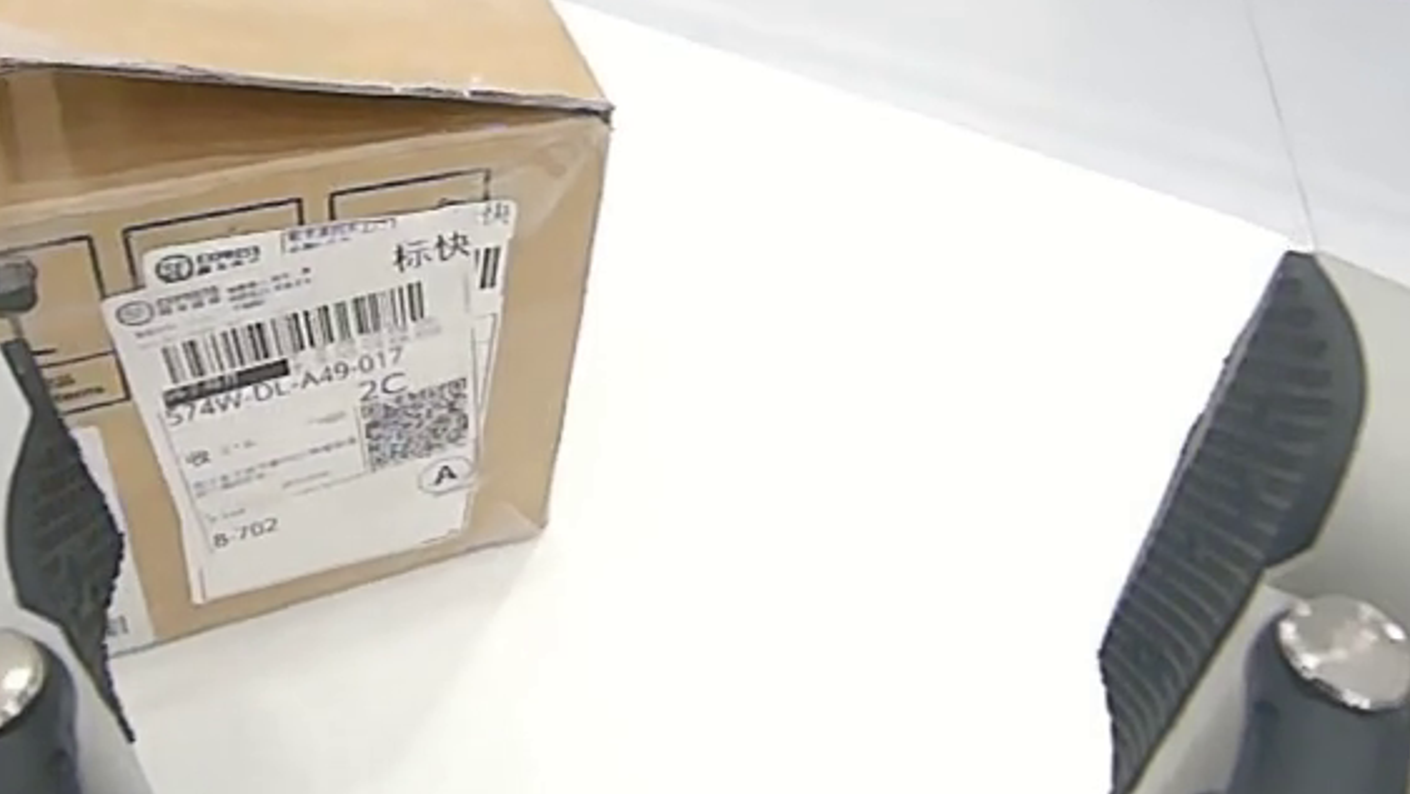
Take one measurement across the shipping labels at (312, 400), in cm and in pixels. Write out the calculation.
Physical span ≈ 7.7 cm
Edges: (145, 432), (492, 366)
Apparent span = √((492 − 145)² + (432 − 366)²) = 353 px
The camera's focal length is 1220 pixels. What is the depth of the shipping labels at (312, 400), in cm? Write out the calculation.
Depth = focal length × physical span ÷ apparent span = 1220 × 7.7 ÷ 353 = 26.6 cm
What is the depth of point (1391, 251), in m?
1.531
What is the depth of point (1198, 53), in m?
1.773
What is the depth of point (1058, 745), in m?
0.349
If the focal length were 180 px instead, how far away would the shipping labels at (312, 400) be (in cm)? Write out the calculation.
Depth = focal length × physical span ÷ apparent span = 180 × 7.7 ÷ 353 = 3.9 cm
